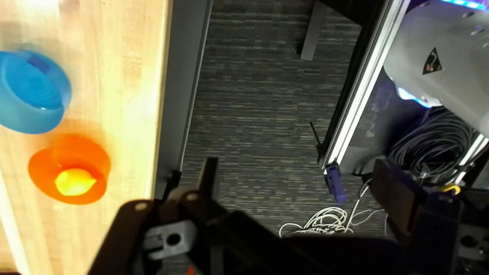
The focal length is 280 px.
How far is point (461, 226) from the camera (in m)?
0.09
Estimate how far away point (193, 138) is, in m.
1.70
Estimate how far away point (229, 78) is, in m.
1.48
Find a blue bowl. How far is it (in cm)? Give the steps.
Location: (34, 82)
Edges: (35, 52), (35, 133)
Size in the image = 133 - 52 = 81 px
Physical size ~ 11.5 cm
Distance from the camera = focal length * physical size / size in the image = 280 * 11.5 / 81 = 39.8 cm
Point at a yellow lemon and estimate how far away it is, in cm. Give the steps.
Location: (75, 180)
Edges: (63, 171), (85, 193)
Size in the image = sqrt((85 - 63)**2 + (193 - 171)**2) = 31 px
Physical size ~ 5.1 cm
Distance from the camera = focal length * physical size / size in the image = 280 * 5.1 / 31 = 46.1 cm
